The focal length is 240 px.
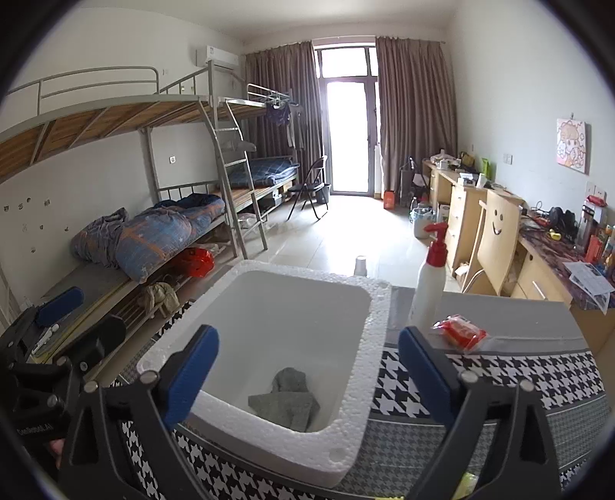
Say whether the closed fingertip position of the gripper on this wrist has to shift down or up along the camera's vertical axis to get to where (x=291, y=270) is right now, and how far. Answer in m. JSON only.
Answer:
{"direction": "up", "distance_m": 0.027}

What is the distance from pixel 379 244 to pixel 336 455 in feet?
7.626

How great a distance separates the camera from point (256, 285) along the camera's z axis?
0.840 ft

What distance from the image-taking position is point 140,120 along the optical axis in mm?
1401

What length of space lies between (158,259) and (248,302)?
115.8cm

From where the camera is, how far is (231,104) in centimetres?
177.0

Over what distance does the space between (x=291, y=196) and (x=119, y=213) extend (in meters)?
2.510

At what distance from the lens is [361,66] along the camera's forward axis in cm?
268.7

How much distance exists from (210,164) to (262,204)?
39.64 inches

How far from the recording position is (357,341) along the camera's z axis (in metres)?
0.239

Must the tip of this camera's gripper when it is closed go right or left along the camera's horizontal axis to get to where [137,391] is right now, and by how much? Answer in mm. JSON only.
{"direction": "left", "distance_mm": 60}

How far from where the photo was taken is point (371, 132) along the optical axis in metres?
3.204

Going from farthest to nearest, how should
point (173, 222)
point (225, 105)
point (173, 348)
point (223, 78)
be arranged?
point (223, 78) > point (225, 105) > point (173, 222) > point (173, 348)

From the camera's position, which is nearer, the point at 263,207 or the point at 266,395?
the point at 266,395

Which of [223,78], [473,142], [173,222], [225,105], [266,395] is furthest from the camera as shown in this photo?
[223,78]

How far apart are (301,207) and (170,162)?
1.922 metres

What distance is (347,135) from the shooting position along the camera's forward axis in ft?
10.938

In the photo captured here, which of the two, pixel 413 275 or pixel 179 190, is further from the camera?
pixel 179 190

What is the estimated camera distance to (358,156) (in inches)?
135.99

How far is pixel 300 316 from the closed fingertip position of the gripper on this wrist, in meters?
0.129

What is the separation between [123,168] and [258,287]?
245.0 centimetres

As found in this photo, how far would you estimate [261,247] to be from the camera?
2.342m

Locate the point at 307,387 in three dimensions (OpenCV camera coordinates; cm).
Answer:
(-0.1, 15.0, 25.4)

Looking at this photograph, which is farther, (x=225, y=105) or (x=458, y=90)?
(x=458, y=90)

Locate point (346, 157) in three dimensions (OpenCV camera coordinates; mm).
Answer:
(616, -1689, 3521)

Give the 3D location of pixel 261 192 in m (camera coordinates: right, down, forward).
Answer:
(-0.550, -0.811, 2.652)

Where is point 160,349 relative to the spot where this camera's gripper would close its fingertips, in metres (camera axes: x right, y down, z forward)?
(-0.123, 0.036, 0.028)
